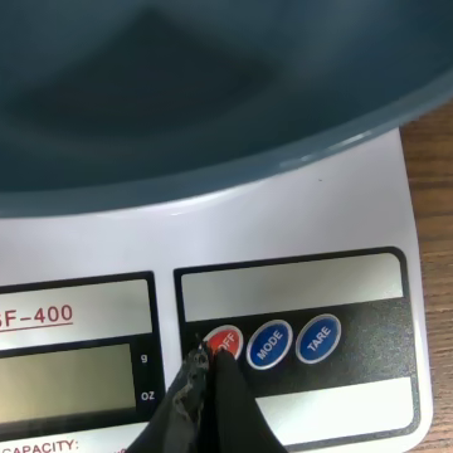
Prompt: Distance from the end of the fingers to the scale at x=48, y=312, please. Use millimetres.
Response: 50

